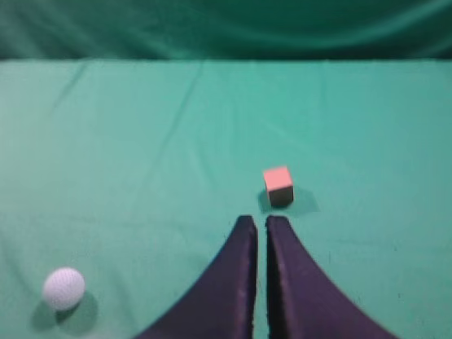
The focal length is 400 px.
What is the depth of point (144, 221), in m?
0.477
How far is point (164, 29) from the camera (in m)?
0.683
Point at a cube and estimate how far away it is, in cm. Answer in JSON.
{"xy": [278, 178], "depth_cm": 45.8}
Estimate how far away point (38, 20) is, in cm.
71.8
